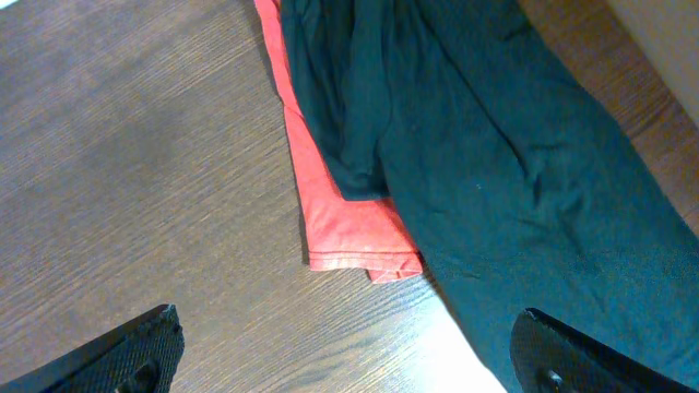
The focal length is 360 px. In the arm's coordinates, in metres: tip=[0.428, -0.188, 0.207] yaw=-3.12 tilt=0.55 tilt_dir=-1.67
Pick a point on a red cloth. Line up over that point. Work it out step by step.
Red cloth: pixel (357, 238)
Spot straight below the gripper: (329, 265)
Gap right in the image ≈ 0.023 m
Gap up in the image ≈ 0.022 m
Image right, in the arm's axes = (cos(yaw), sin(yaw)) = (cos(-3.12), sin(-3.12)) = (-1.000, -0.022)
Image up, in the arm's axes = (-sin(yaw), cos(yaw)) = (0.022, -1.000)
Move = gap right × image right + gap up × image up = 0.023 × (-1.000, -0.022) + 0.022 × (0.022, -1.000) = (-0.023, -0.023) m
Target = tip + move = (0.428, -0.188) + (-0.023, -0.023) = (0.405, -0.211) m
Length of the move = √((-0.023)² + (-0.023)²) = 0.033 m
Lined up already (within 0.02 m)? 0.033 ≥ 0.02, so no
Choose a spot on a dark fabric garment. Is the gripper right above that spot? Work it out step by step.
Dark fabric garment: pixel (457, 123)
Spot straight below the gripper: (329, 265)
Gap right in the image ≈ 0.103 m
Gap up in the image ≈ 0.116 m
Image right, in the arm's axes = (cos(yaw), sin(yaw)) = (cos(-3.12), sin(-3.12)) = (-1.000, -0.022)
Image up, in the arm's axes = (-sin(yaw), cos(yaw)) = (0.022, -1.000)
Move = gap right × image right + gap up × image up = 0.103 × (-1.000, -0.022) + 0.116 × (0.022, -1.000) = (-0.100, -0.118) m
Target = tip + move = (0.428, -0.188) + (-0.100, -0.118) = (0.328, -0.306) m
Length of the move = √((-0.100)² + (-0.118)²) = 0.155 m
Lined up (within 0.02 m)? 0.155 ≥ 0.02, so no
